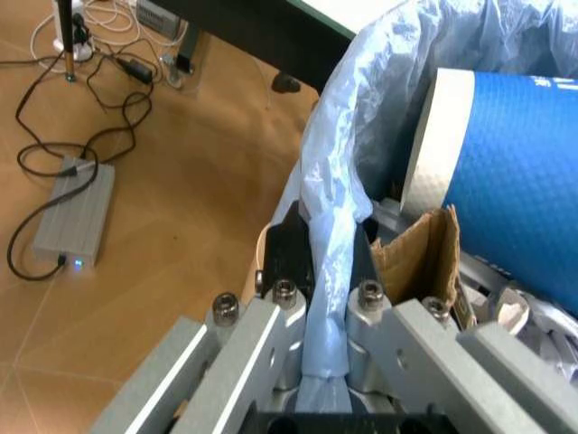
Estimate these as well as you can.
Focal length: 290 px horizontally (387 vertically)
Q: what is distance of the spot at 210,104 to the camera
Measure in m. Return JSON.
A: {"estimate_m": 1.304}
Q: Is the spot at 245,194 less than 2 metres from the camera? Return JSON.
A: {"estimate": true}
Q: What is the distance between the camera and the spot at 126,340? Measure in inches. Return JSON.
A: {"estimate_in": 29.4}
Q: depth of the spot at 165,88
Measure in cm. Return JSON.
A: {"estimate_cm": 122.6}
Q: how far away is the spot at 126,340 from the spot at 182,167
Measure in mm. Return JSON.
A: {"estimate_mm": 499}
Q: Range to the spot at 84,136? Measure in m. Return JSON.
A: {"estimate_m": 0.959}
